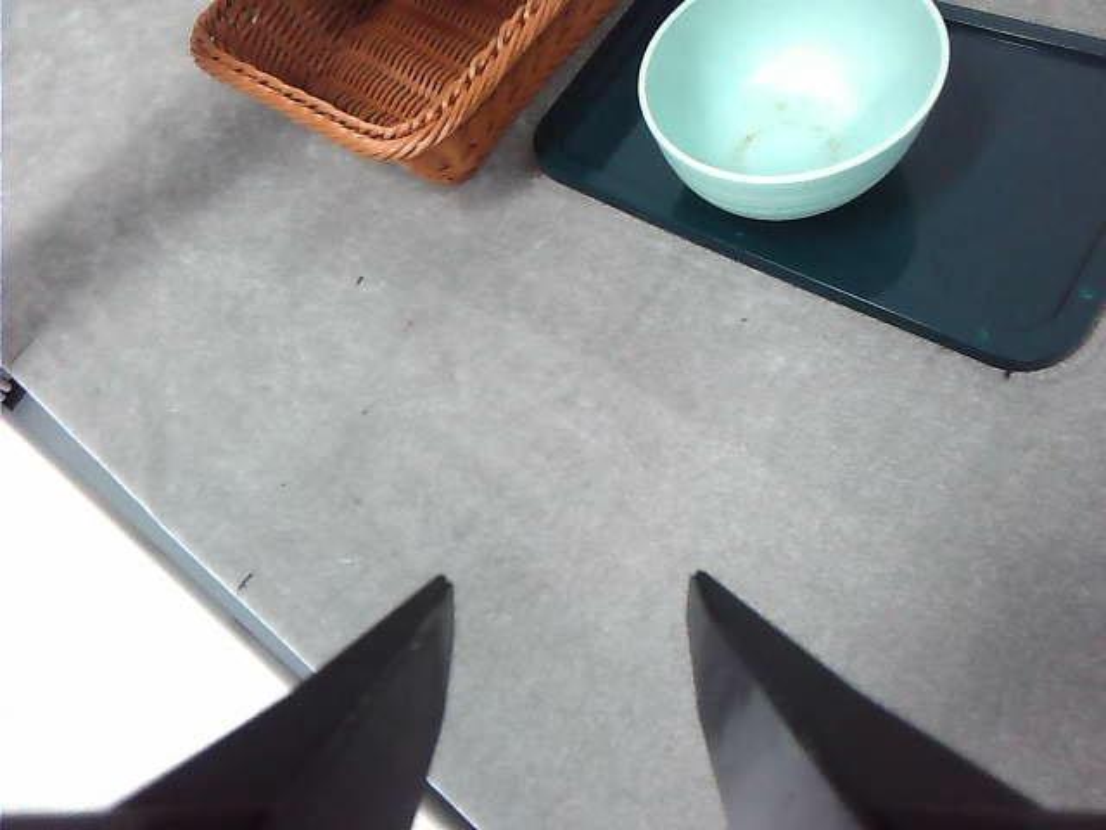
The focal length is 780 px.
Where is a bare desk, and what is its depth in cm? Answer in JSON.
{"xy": [517, 381], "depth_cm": 35.7}
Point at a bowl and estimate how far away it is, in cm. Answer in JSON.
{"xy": [794, 95], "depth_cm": 37.2}
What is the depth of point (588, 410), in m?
0.34
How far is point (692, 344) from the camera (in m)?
0.34
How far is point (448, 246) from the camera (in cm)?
39.9
